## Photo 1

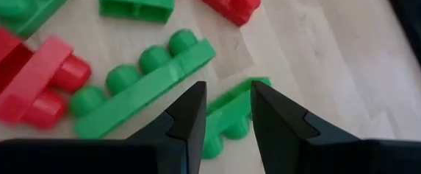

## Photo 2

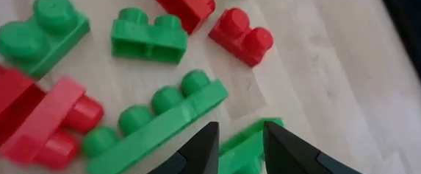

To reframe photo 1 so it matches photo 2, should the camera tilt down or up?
up
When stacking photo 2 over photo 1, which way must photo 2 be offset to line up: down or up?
up
